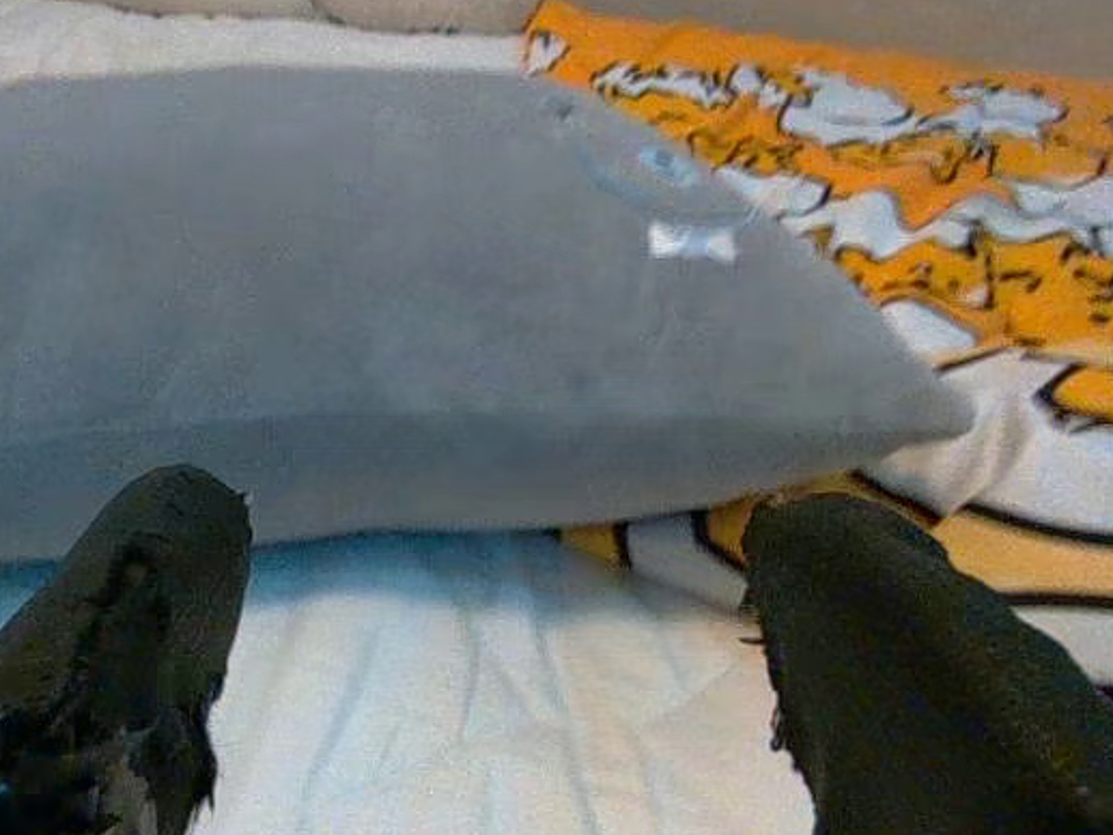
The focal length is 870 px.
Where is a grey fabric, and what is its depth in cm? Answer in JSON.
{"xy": [373, 298], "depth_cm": 24.8}
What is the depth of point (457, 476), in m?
0.27
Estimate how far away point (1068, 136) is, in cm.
77.2
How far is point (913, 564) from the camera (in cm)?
7.8
